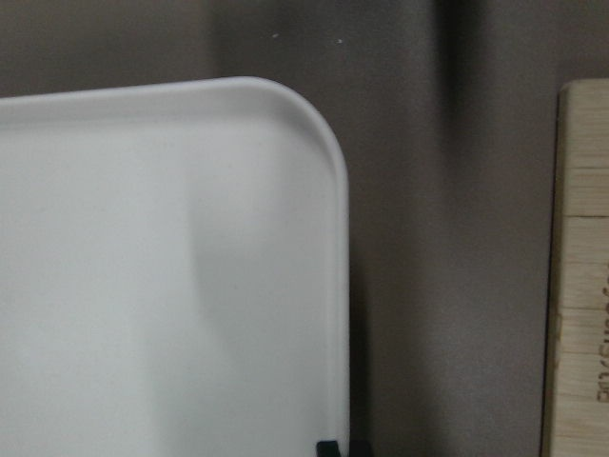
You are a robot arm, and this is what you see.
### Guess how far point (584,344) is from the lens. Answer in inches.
8.6

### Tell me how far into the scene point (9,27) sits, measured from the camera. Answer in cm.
28.4

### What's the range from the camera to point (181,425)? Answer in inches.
8.7

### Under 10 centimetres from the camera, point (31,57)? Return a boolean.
False

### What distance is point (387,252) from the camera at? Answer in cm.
24.9

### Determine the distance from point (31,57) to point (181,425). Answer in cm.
24.6

